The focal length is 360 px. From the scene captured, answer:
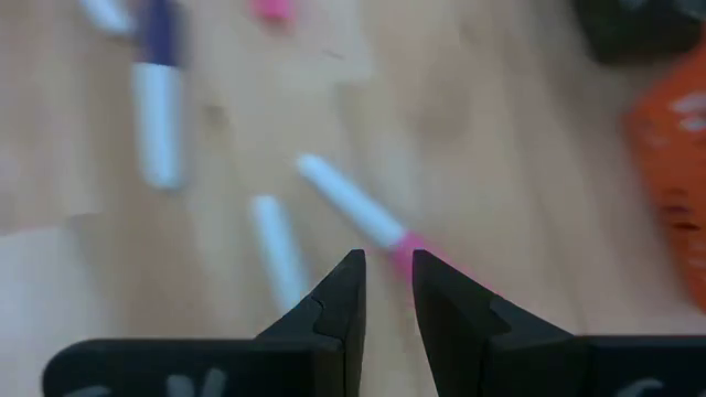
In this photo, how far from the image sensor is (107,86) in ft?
0.51

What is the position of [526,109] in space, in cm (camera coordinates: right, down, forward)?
(7.6, -4.0, 15.7)

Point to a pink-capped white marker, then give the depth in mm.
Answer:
[359,210], 146 mm

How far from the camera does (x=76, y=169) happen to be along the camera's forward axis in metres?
0.15

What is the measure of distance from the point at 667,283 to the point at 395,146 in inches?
4.96

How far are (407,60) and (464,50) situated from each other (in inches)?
1.05

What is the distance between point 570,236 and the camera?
149 millimetres

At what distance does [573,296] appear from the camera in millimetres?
145

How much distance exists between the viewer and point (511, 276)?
14.6 cm

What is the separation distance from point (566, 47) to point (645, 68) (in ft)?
0.12

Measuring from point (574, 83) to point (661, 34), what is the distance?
32mm

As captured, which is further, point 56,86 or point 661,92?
point 56,86

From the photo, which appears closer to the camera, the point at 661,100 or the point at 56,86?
the point at 661,100

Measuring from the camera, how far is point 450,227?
0.15 m

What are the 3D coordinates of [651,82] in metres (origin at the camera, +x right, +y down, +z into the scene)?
(0.134, -0.053, 0.160)

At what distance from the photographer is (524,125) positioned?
156 mm

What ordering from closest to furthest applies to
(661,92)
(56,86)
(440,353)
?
(440,353), (661,92), (56,86)

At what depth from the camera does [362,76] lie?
0.516 feet
